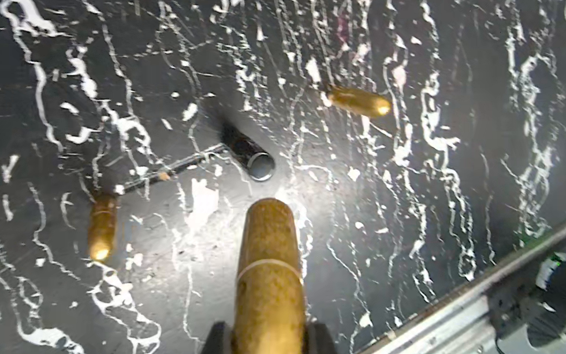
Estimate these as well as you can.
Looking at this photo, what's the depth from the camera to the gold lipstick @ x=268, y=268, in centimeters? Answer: 11.3 centimeters
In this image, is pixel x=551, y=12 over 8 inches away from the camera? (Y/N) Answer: Y
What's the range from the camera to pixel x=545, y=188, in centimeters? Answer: 48.6 centimeters
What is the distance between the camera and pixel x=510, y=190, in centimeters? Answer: 46.5 centimeters
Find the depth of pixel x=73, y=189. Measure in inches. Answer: 11.4 inches
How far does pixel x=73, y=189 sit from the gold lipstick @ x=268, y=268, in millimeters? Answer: 235 millimeters
